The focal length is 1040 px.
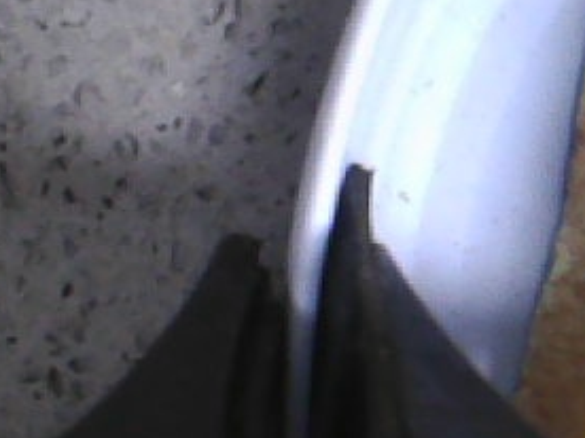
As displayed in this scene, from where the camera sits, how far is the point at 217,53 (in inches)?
5.64

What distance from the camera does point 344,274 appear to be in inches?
4.33

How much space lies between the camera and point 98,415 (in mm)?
82

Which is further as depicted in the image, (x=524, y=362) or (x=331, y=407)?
(x=524, y=362)

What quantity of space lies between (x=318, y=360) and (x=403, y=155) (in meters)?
0.042

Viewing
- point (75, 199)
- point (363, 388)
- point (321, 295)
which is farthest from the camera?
point (75, 199)

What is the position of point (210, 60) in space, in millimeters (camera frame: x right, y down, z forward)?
(-11, -22, 143)

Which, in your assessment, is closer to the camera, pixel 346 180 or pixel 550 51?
pixel 346 180

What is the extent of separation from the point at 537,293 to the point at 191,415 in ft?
0.282

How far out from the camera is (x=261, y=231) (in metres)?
0.148

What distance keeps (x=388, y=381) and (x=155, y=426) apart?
0.020 metres

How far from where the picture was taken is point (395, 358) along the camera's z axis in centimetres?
9.2

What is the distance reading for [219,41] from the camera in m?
0.143

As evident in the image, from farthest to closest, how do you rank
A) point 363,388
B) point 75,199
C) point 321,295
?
point 75,199 > point 321,295 > point 363,388

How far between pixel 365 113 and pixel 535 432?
6.1cm

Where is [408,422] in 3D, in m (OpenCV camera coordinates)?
(0.009, 0.015, 0.082)

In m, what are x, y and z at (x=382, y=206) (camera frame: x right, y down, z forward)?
(0.012, -0.002, 0.144)

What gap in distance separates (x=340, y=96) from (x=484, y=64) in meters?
0.042

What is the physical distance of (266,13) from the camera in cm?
14.6

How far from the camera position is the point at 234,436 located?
0.290ft

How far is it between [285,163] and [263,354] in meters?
0.045

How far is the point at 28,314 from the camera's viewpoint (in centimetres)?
13.6

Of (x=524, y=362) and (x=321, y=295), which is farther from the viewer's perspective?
(x=524, y=362)
